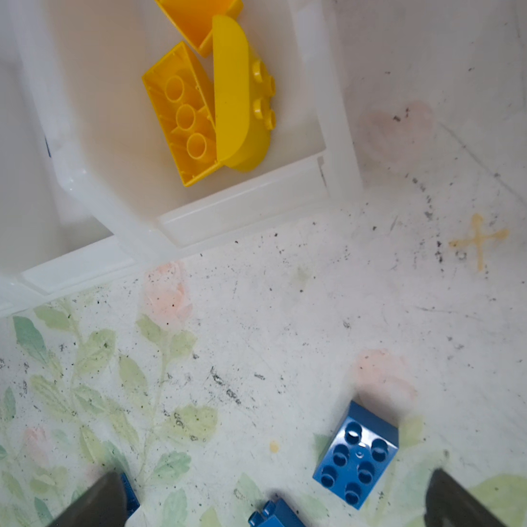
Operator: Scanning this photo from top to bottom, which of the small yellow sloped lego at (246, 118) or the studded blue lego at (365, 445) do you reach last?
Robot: The studded blue lego.
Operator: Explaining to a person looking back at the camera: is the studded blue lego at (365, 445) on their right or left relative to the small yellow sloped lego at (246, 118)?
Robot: Left.
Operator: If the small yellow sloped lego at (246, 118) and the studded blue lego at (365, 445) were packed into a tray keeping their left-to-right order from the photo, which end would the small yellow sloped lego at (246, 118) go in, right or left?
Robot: Left.
